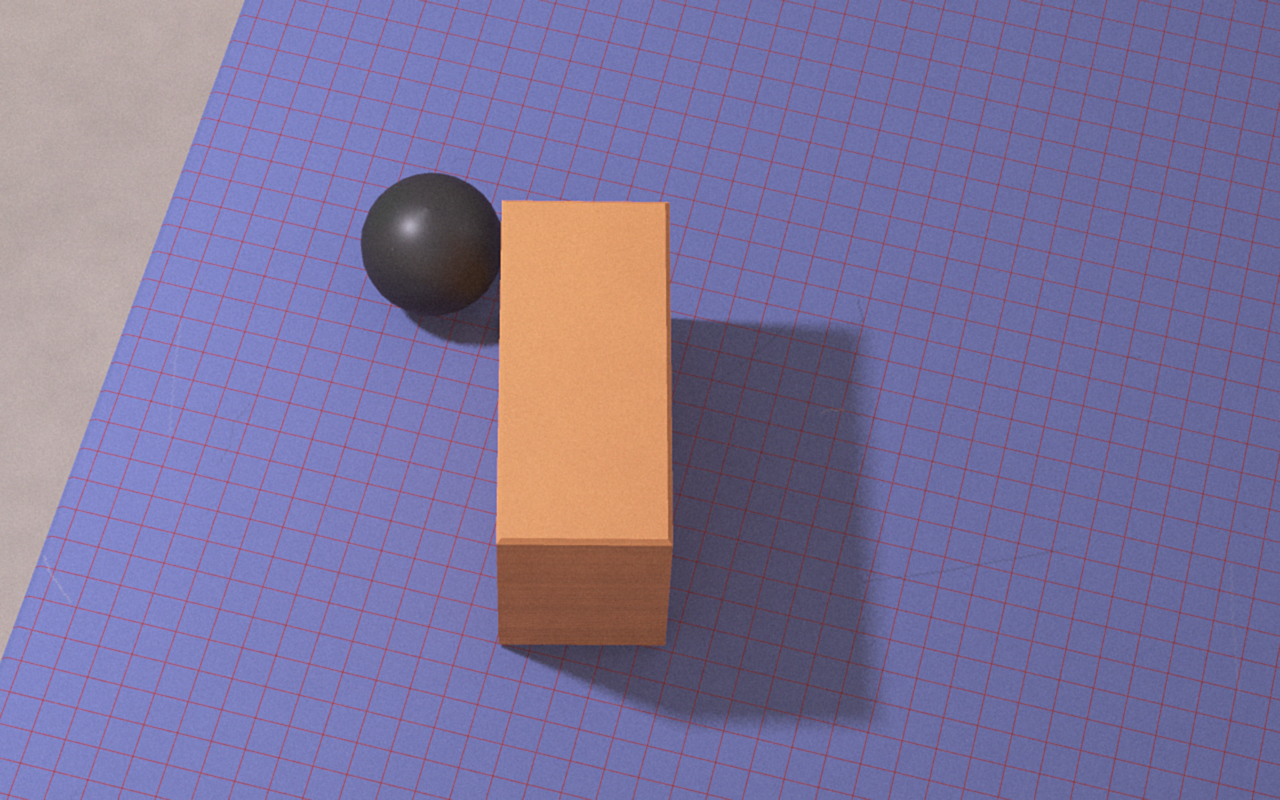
* **depth reading for the block @ (584,424) (inches):** 40
* **viewer distance to the ball @ (431,244) (inches):** 42
* **camera-to-point at (1207,126) distance (inches):** 45
* **the ball @ (431,244) ↔ the point at (540,682) distance (inches):** 5
